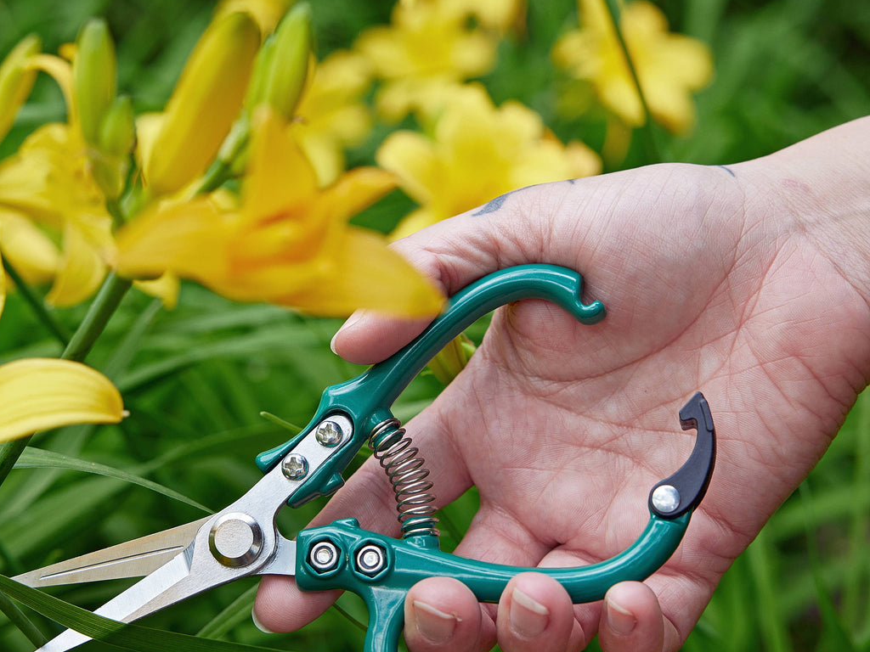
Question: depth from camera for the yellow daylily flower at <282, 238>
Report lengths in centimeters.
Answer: 27.1 cm.

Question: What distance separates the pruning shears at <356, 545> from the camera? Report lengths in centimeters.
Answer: 34.7 cm.

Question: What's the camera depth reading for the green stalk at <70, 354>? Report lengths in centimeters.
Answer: 32.4 cm.

